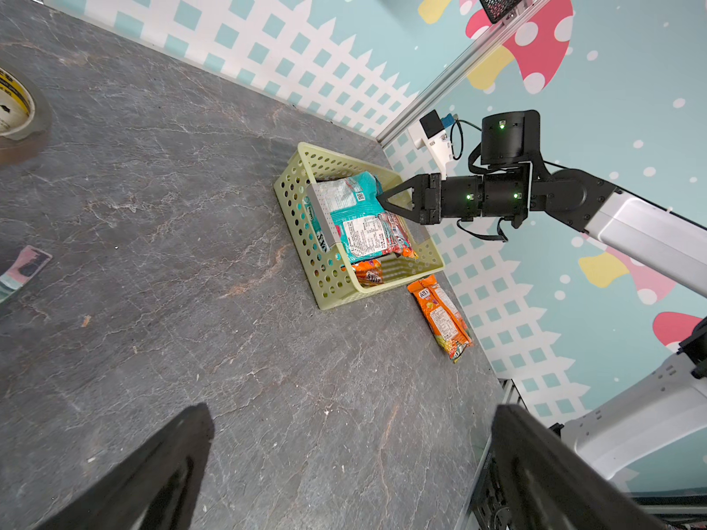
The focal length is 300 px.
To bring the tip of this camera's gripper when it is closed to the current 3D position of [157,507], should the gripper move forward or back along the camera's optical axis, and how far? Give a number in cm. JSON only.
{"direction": "back", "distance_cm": 1.8}

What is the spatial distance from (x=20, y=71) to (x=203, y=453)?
37.8 centimetres

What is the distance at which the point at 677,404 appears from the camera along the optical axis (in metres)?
0.363

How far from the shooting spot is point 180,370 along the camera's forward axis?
25.5 centimetres

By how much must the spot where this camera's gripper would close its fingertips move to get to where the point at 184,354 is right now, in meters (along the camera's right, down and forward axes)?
(-0.149, 0.027, 0.165)

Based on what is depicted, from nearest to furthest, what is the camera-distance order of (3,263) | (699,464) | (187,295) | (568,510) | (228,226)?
(568,510) < (3,263) < (187,295) < (228,226) < (699,464)

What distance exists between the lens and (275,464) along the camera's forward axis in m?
0.280

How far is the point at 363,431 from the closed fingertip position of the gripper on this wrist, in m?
0.309

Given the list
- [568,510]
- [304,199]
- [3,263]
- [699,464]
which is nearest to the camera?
[568,510]

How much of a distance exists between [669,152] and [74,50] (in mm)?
954

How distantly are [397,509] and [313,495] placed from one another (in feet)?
0.416

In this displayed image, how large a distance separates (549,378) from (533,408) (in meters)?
0.090

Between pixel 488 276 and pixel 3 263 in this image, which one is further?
pixel 488 276

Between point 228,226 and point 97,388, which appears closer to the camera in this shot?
point 97,388

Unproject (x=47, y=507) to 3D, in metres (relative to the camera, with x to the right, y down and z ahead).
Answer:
(-0.183, 0.135, 0.176)

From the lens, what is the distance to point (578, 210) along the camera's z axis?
352 mm

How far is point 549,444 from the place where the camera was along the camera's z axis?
0.076m

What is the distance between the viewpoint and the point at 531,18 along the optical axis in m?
0.682

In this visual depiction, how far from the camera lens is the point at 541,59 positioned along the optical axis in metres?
0.680

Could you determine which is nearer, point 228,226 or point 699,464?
point 228,226

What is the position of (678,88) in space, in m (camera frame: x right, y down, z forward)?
(0.614, -0.314, 0.566)

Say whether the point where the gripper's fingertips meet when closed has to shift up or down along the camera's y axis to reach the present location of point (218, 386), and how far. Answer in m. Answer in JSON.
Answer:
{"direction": "down", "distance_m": 0.056}

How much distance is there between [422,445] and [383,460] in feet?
0.295

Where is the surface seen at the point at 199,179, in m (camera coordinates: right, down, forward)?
(-0.187, -0.098, 0.352)

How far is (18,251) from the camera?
0.211 metres

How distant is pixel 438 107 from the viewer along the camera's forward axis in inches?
32.71

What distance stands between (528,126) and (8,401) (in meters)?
0.519
